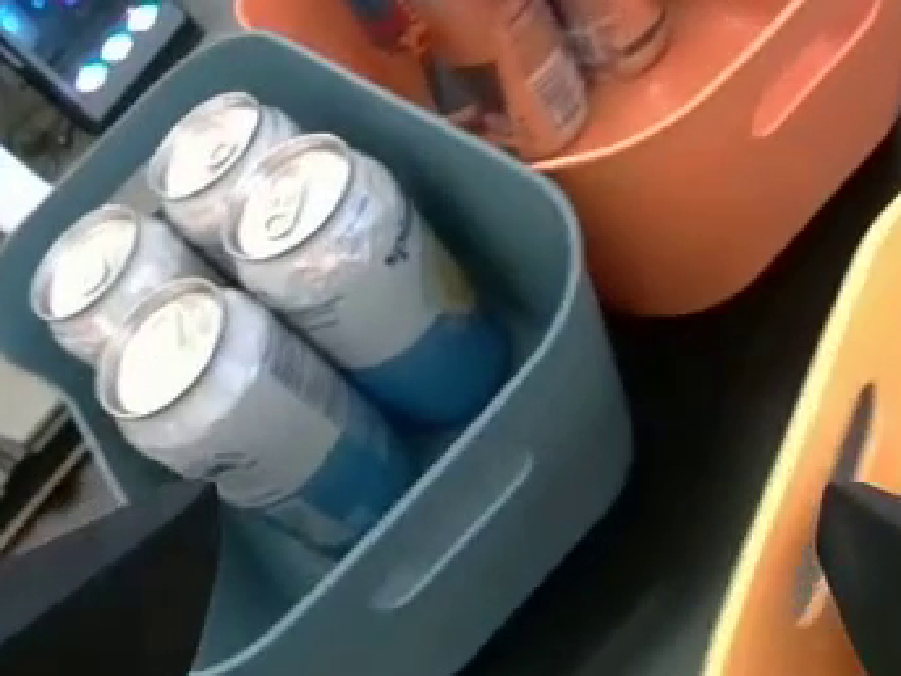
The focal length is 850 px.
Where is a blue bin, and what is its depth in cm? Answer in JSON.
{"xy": [367, 627], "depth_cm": 24.2}
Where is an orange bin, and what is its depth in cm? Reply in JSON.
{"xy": [724, 142], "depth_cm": 25.7}
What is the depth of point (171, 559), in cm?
9.2
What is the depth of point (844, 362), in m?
0.186
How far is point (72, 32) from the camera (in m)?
2.476
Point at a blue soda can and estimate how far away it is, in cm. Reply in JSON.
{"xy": [339, 252], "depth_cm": 28.2}
